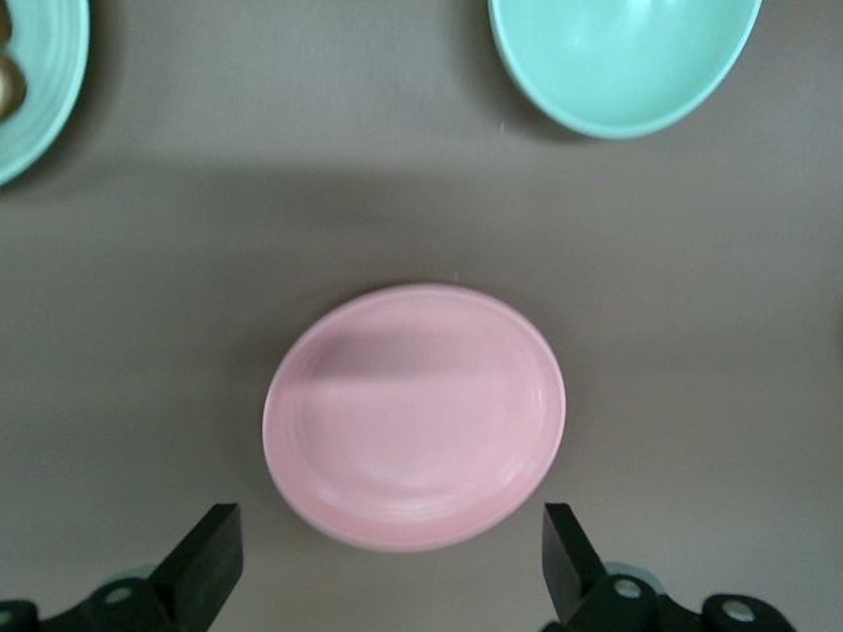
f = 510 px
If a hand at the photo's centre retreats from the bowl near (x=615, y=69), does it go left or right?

Left

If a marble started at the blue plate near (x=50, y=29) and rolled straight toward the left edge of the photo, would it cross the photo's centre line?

No

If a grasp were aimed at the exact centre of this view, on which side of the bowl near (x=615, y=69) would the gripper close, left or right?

Left

